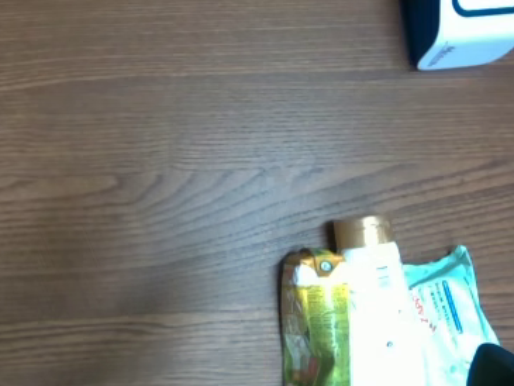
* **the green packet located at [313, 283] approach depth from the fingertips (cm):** 22.7
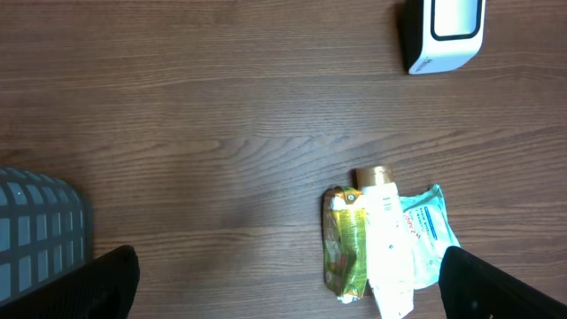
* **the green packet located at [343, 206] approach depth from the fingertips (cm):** 22.8
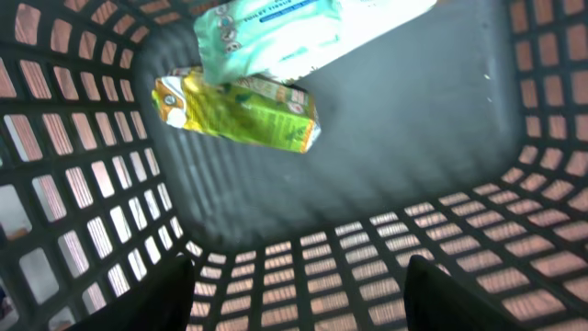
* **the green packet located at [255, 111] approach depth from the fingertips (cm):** 16.3
